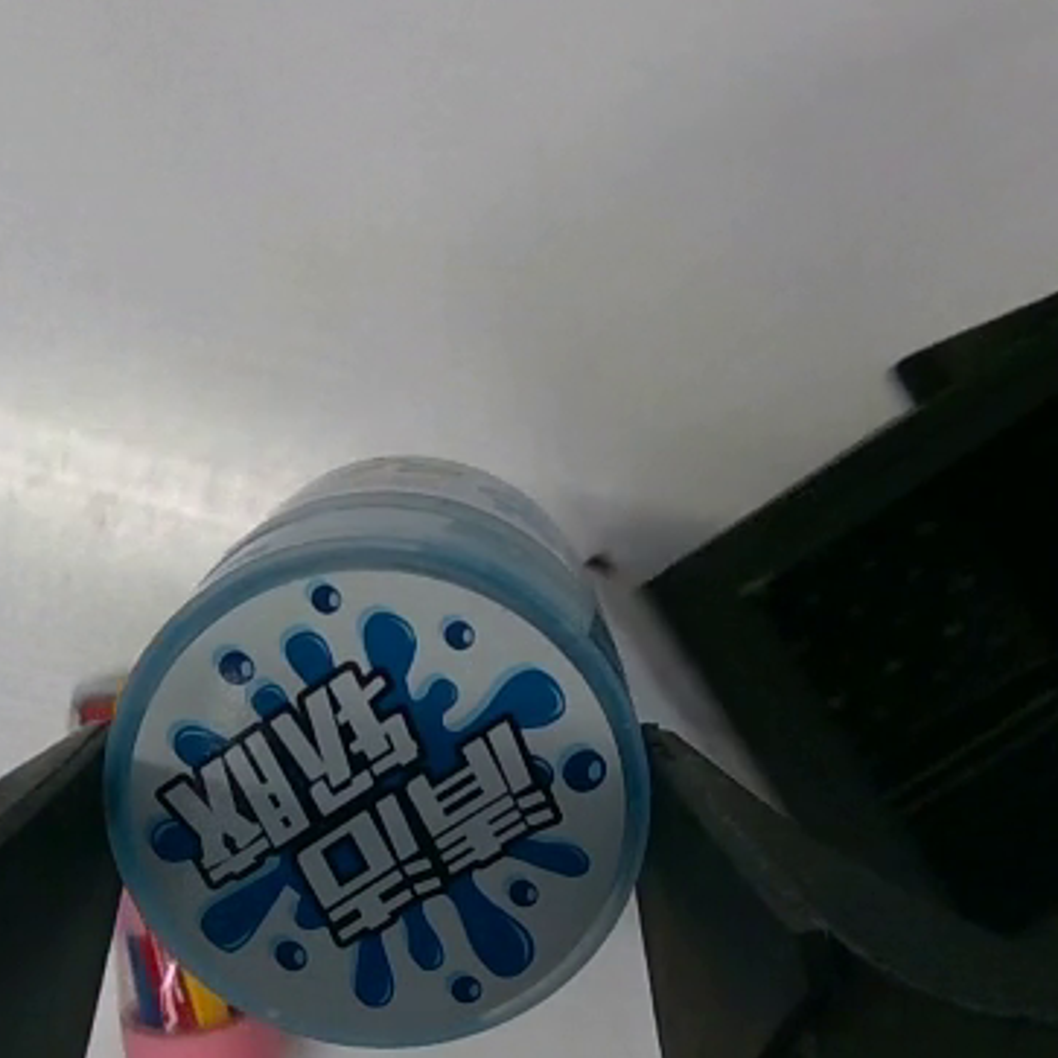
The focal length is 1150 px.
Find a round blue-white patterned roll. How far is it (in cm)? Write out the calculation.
Pixel: (380, 773)
Endpoints: (120, 859), (619, 672)
Size in the image = √((619 − 120)² + (859 − 672)²) = 533 px
Actual size ≈ 6.2 cm
Depth = focal length × actual size / size in the image = 1150 × 6.2 / 533 = 13.4 cm
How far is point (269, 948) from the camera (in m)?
0.14
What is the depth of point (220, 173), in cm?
32.3
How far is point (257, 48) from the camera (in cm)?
32.0
